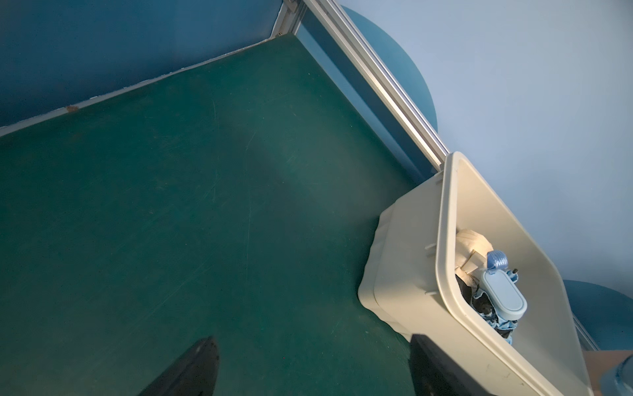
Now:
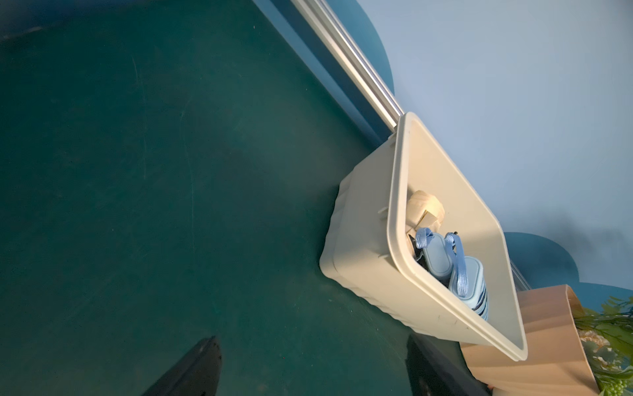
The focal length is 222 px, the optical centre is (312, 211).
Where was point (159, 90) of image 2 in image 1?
[231, 127]
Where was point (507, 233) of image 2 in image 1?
[567, 281]
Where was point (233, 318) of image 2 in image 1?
[276, 337]
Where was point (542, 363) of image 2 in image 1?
out of view
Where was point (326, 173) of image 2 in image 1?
[367, 204]
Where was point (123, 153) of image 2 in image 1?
[200, 179]
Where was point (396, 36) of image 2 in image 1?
[440, 79]
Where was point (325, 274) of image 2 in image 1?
[363, 304]
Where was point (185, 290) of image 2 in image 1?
[237, 305]
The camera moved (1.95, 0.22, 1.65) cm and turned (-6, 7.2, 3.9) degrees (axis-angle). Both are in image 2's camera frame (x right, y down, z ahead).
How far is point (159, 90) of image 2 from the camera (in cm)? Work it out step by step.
In image 1: (231, 127)
Lens distortion: small, but non-square pixels can throw off triangulation
Depth by eye ≈ 23.6 cm
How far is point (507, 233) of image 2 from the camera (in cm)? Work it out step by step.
In image 1: (567, 281)
Lens distortion: small
Without the rotation = (567, 281) rotated by (6, -7.2, -3.9) degrees = (509, 235)
Parallax in x = 509 − 507 = 2 px, too small to triangulate
Depth by eye ≈ 52.0 cm
